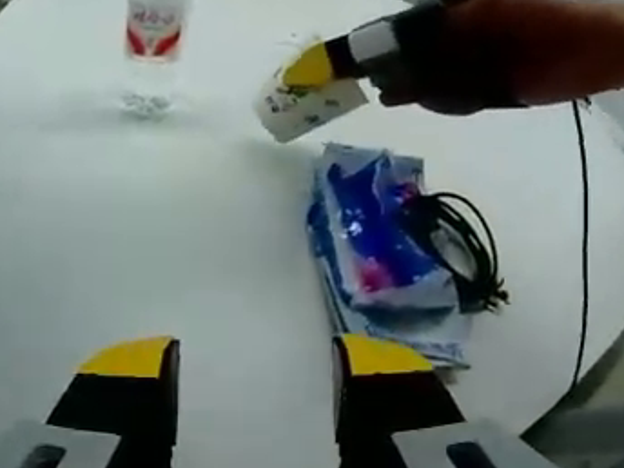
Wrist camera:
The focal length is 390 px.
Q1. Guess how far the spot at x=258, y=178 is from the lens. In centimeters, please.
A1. Roughly 32.1 cm.

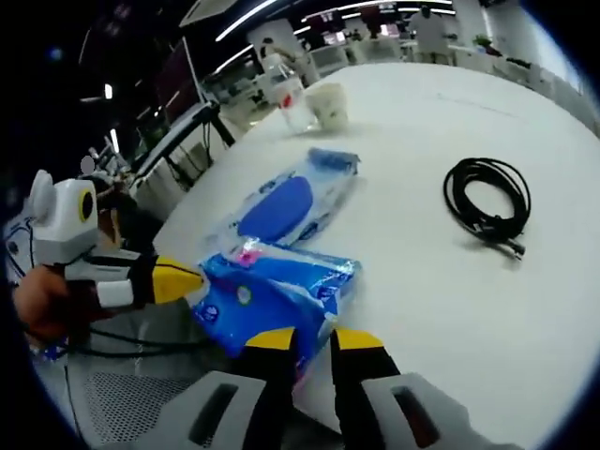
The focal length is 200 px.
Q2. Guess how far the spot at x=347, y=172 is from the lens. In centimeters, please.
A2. Roughly 21.6 cm.

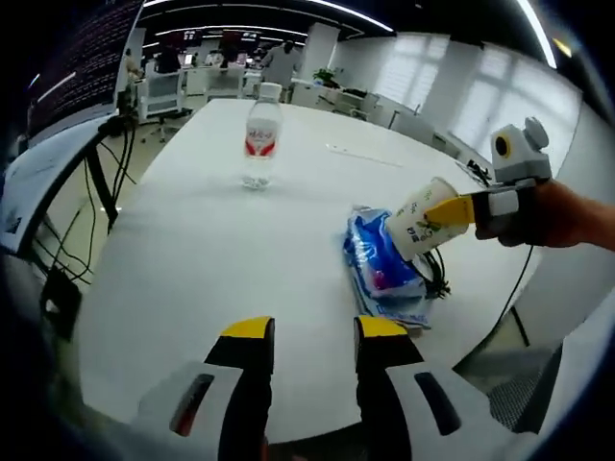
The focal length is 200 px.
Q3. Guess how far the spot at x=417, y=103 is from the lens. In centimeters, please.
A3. Roughly 278.6 cm.

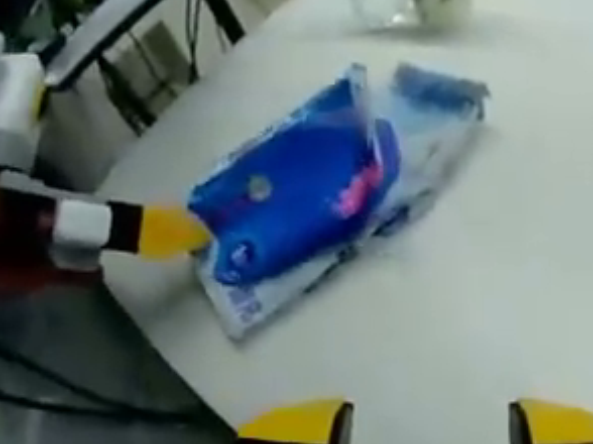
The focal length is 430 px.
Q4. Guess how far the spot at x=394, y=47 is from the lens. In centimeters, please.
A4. Roughly 37.2 cm.

